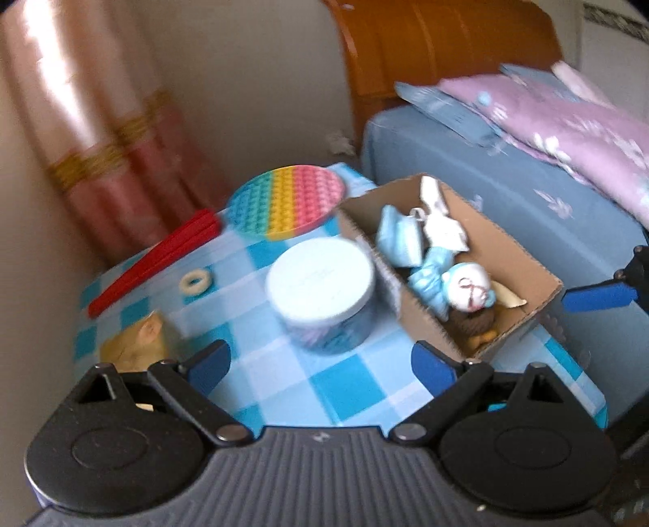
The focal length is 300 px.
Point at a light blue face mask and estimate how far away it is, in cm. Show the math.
Pixel: (400, 240)
Edge pixels: (376, 235), (422, 237)
Apparent span = √((422 − 376)² + (237 − 235)²) = 46 px
True span ≈ 5.3 cm
Depth = focal length × true span ÷ apparent span = 300 × 5.3 ÷ 46 = 34.6 cm
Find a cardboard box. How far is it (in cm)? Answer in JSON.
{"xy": [497, 251], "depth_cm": 28.9}
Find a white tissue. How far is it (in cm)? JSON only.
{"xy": [442, 231], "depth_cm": 33.0}
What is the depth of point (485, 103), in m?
0.725
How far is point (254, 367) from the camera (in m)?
0.302
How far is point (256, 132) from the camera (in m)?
1.085
